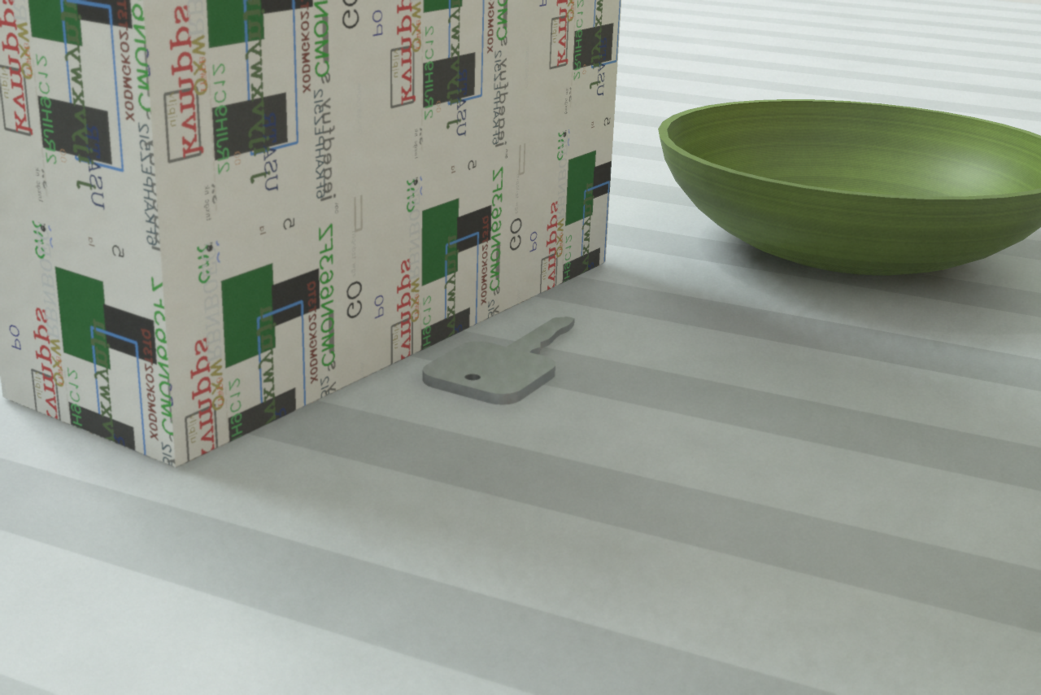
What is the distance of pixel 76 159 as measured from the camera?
27.8 centimetres

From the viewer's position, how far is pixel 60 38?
0.270 m

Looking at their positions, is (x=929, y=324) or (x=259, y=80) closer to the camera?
(x=259, y=80)

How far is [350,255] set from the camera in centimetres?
32.2

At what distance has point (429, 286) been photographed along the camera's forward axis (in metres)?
0.353

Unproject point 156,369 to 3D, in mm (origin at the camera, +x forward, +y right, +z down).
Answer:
(284, -77, 5)

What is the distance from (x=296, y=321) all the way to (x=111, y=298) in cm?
4.4

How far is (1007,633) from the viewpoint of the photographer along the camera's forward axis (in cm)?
24.3

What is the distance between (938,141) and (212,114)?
1.004 ft

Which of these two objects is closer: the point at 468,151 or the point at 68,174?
the point at 68,174

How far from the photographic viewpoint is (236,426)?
0.994 feet

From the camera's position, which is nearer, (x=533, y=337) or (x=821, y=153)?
(x=533, y=337)

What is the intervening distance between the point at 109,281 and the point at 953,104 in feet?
1.701

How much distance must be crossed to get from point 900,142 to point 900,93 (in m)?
0.226

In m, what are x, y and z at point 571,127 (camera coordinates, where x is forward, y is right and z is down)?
(0.393, 0.015, -0.064)

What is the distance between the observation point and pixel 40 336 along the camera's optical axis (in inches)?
11.97

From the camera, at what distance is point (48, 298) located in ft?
0.978
